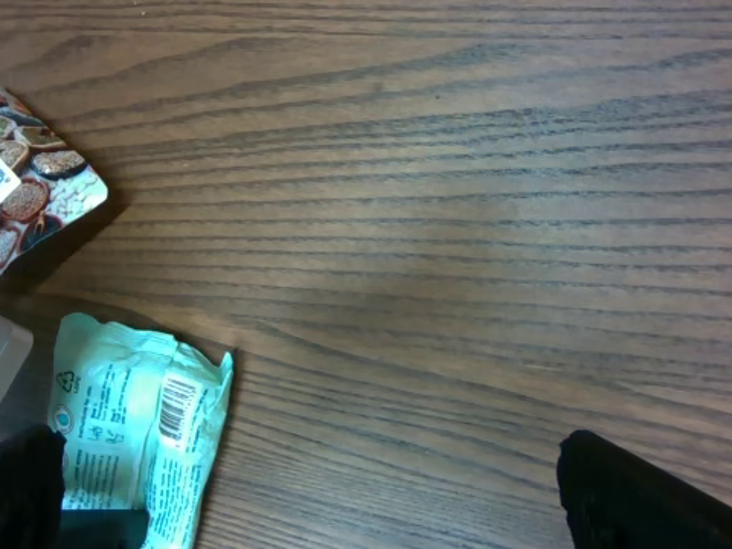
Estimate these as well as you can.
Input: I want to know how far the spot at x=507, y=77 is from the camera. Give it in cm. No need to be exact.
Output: 19 centimetres
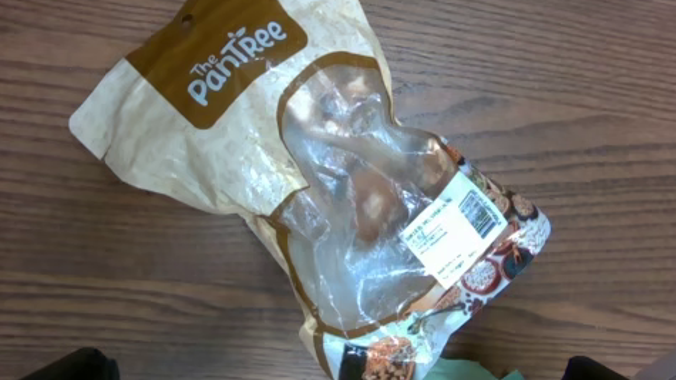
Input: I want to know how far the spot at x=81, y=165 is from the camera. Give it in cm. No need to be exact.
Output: 23 centimetres
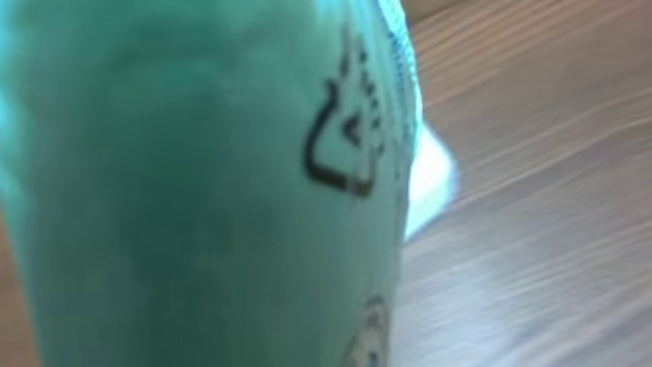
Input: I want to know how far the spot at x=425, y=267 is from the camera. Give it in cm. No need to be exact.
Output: 47 centimetres
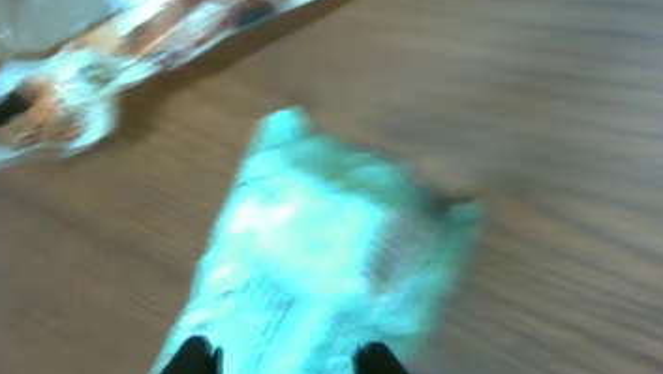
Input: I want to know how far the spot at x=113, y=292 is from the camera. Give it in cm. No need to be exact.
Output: 25 centimetres
